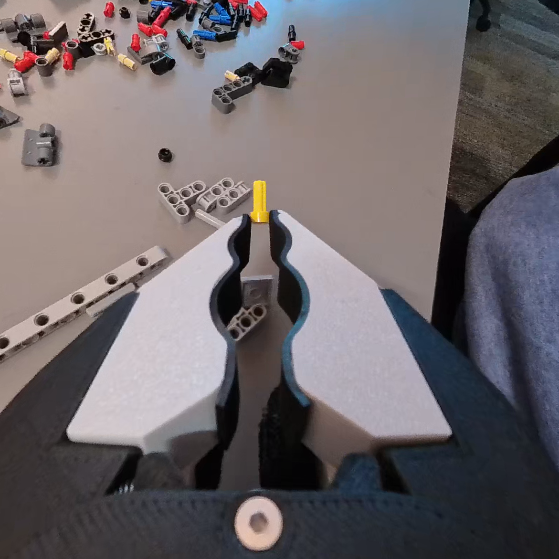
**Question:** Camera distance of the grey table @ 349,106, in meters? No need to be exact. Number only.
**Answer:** 0.27

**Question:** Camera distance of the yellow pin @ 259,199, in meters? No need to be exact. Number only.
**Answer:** 0.15

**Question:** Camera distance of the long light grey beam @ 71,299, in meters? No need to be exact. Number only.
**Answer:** 0.17

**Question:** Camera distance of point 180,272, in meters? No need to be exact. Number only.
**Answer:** 0.10

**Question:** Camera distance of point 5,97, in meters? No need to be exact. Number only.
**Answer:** 0.21

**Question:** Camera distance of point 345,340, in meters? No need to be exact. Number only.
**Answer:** 0.08

